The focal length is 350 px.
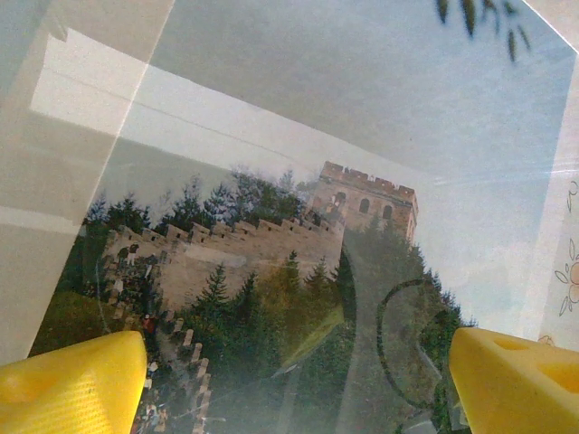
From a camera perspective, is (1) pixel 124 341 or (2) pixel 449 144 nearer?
(1) pixel 124 341

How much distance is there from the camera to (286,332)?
0.11m

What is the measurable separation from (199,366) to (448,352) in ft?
0.32

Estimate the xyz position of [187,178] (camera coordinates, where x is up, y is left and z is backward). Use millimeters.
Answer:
(11, 30, -99)

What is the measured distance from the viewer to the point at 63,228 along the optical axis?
0.09 meters

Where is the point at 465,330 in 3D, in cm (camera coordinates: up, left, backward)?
(-2.8, -4.3, -8.7)

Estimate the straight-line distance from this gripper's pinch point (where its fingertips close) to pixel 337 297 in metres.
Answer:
0.03

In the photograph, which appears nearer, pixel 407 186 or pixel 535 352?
pixel 535 352

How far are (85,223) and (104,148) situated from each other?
2.0 centimetres

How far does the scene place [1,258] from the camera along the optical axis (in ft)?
0.27

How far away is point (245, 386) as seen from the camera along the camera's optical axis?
0.11 metres

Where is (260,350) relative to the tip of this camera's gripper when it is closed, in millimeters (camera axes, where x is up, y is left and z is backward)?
(-7, 12, -15)

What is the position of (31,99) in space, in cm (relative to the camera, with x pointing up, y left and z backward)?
(2.9, 6.4, -8.5)

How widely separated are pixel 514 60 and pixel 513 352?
128 mm

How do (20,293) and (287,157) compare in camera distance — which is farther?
(287,157)

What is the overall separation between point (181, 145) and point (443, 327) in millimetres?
117

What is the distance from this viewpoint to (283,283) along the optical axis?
11.1 centimetres

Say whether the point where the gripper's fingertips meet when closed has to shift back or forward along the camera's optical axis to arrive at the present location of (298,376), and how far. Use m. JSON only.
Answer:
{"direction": "forward", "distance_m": 0.020}

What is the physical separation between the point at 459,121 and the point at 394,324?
0.08 m

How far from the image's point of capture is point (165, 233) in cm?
9.7

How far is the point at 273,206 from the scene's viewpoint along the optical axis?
10.9cm

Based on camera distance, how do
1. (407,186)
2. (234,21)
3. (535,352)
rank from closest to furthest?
(535,352)
(234,21)
(407,186)

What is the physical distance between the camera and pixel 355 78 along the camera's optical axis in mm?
118

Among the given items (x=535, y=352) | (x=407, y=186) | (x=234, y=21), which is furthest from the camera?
(x=407, y=186)

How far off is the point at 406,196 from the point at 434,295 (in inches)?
1.58

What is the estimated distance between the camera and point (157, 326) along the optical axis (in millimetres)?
97

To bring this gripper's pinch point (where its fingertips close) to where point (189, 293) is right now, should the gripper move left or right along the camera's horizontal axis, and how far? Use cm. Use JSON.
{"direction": "left", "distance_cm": 3.1}
